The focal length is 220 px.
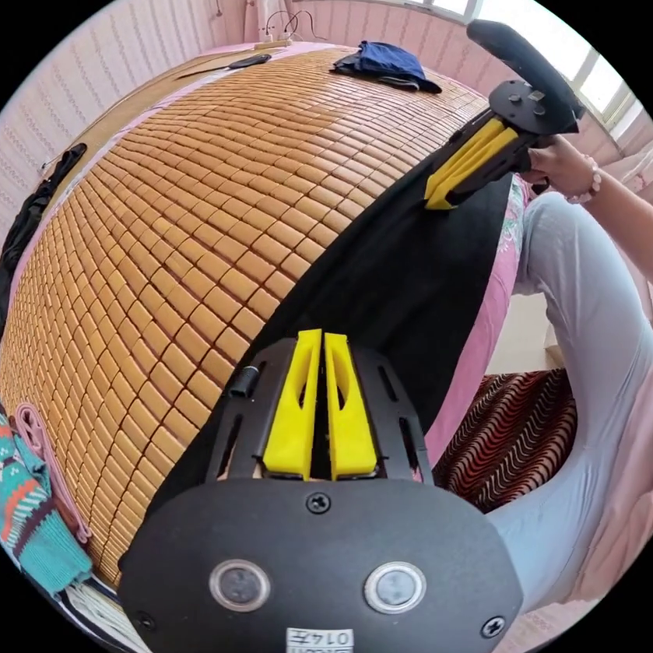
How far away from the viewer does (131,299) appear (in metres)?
0.22

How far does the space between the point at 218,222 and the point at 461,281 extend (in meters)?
0.32

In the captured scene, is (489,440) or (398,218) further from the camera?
(489,440)

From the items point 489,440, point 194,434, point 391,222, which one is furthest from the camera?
point 489,440

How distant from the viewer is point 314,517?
4.2cm

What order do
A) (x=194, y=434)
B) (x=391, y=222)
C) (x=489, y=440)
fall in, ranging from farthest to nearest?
(x=489, y=440), (x=391, y=222), (x=194, y=434)

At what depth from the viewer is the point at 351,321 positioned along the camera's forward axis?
0.21 meters

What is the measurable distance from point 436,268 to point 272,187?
0.24m

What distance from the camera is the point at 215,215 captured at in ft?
0.84

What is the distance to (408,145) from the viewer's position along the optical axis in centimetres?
30.4

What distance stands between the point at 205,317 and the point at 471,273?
12.54 inches

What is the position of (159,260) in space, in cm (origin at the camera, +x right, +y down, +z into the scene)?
(-22.2, -8.9, 23.5)

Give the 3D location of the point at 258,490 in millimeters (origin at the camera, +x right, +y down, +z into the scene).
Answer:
(-18, 44, 47)

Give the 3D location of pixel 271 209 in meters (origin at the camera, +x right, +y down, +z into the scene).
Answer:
(-0.072, -0.152, 0.258)

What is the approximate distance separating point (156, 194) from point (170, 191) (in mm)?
33

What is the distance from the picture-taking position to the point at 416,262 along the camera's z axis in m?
0.23

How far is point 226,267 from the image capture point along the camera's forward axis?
23.4cm

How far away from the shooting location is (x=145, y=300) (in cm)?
22.1

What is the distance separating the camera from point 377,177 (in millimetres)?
277

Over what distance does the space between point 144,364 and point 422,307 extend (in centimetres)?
31.9

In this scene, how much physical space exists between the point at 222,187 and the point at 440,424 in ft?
1.42

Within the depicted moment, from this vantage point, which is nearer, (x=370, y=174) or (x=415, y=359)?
(x=415, y=359)
